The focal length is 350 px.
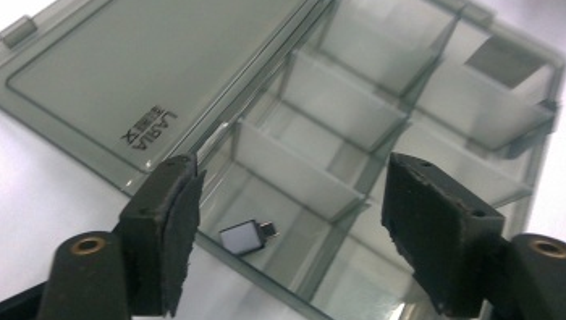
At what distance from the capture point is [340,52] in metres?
0.216

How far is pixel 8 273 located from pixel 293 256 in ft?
0.412

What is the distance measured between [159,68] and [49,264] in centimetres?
11.4

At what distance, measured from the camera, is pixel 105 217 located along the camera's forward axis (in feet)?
0.527

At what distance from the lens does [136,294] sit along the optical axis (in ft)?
0.224

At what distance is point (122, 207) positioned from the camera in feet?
0.537

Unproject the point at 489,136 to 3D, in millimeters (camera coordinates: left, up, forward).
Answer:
(-119, 14, 209)

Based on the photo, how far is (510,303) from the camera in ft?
0.213

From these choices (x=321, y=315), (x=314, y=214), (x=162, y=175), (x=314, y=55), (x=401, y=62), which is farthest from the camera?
(x=314, y=55)

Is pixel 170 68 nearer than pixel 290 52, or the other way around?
pixel 290 52

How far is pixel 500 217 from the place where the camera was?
0.071 m

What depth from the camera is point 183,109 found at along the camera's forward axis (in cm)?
18.4

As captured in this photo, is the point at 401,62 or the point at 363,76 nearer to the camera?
the point at 401,62

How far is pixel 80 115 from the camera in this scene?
0.172 metres

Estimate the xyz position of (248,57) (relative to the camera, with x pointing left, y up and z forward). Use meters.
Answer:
(0.021, 0.062, 0.210)

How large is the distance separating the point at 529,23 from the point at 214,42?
0.241 m

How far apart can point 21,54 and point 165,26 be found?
0.080 m

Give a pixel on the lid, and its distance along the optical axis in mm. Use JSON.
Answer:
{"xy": [154, 52], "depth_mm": 200}
